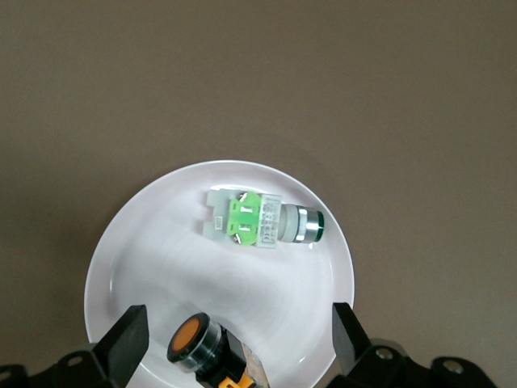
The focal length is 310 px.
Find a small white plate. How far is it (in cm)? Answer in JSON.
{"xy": [271, 297], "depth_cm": 23.5}
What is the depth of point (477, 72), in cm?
28.3
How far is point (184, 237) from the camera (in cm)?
22.2
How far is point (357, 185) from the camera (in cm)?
25.5
